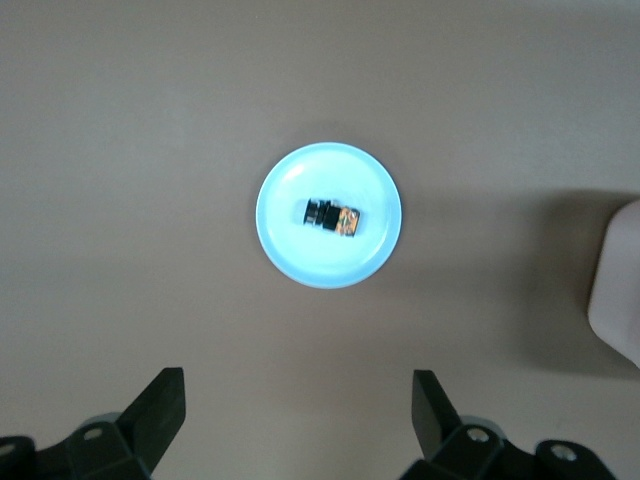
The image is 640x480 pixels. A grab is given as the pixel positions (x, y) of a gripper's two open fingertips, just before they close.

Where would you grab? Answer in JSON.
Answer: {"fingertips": [[345, 241], [349, 199]]}

